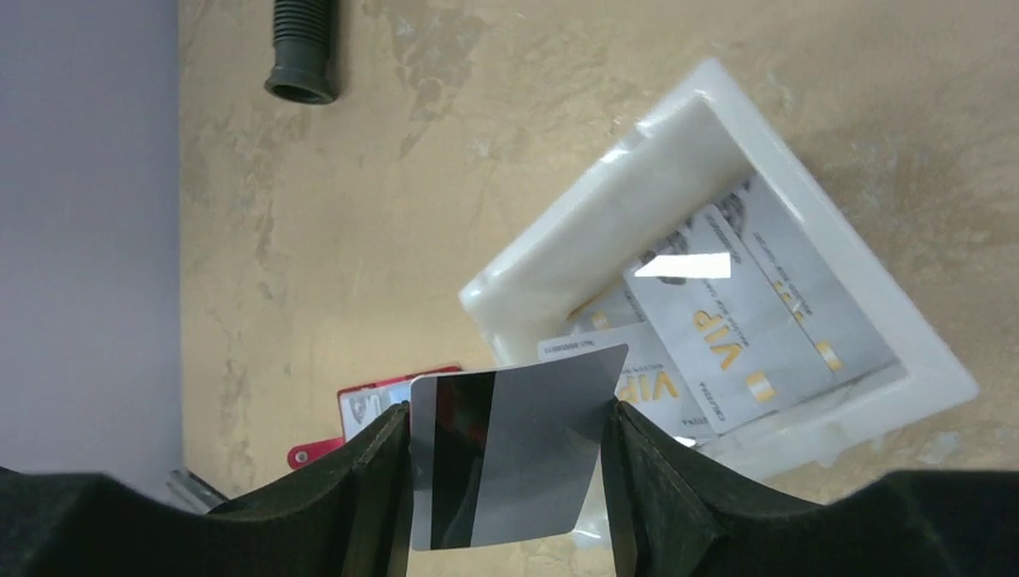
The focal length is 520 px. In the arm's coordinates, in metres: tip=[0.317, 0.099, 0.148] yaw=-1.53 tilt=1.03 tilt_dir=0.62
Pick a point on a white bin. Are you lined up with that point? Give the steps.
White bin: pixel (601, 222)
Where the gripper would land if lowered vertically: (685, 351)
Gap right in the image ≈ -0.016 m
Gap up in the image ≈ 0.055 m
Image right, in the arm's axes = (cos(yaw), sin(yaw)) = (cos(-1.53), sin(-1.53)) = (0.041, -0.999)
Image up, in the arm's axes = (-sin(yaw), cos(yaw)) = (0.999, 0.041)
Move = gap right * image right + gap up * image up = -0.016 * (0.041, -0.999) + 0.055 * (0.999, 0.041) = (0.054, 0.018) m
Target = tip + move = (0.317, 0.099) + (0.054, 0.018) = (0.371, 0.117) m
Length of the move = sqrt(0.054^2 + 0.018^2) = 0.057 m
Lined up (within 0.02 m)? 0.057 >= 0.02, so no
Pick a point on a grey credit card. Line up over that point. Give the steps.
Grey credit card: pixel (529, 463)
Where the gripper would land if lowered vertically: (685, 351)
Gap right in the image ≈ 0.016 m (as if seen from straight overhead; perspective puts the point's pixel left of the landing spot)
Gap up in the image ≈ -0.015 m
Image right, in the arm's axes = (cos(yaw), sin(yaw)) = (cos(-1.53), sin(-1.53)) = (0.041, -0.999)
Image up, in the arm's axes = (-sin(yaw), cos(yaw)) = (0.999, 0.041)
Move = gap right * image right + gap up * image up = 0.016 * (0.041, -0.999) + (-0.015) * (0.999, 0.041) = (-0.014, -0.017) m
Target = tip + move = (0.317, 0.099) + (-0.014, -0.017) = (0.303, 0.082) m
Length of the move = sqrt((-0.014)^2 + (-0.017)^2) = 0.022 m
Lined up to begin with (within 0.02 m)? 0.022 >= 0.02, so no
